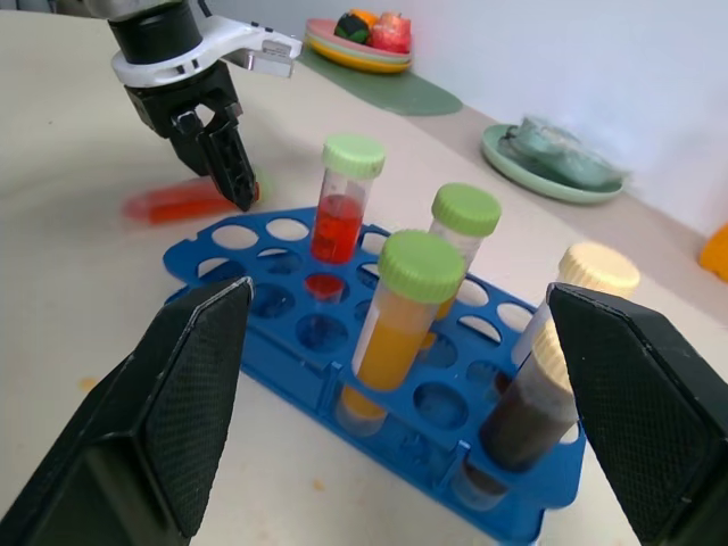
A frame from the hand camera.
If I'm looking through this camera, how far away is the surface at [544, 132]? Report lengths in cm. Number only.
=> 50.6
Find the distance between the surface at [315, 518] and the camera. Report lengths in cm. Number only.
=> 20.9
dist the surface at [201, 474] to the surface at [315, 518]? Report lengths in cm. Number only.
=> 16.0
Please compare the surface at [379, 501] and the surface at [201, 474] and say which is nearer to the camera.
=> surface at [201, 474]
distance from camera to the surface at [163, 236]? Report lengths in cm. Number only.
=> 32.9
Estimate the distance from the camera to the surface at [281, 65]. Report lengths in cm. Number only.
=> 31.7
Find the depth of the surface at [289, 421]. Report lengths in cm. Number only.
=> 24.4
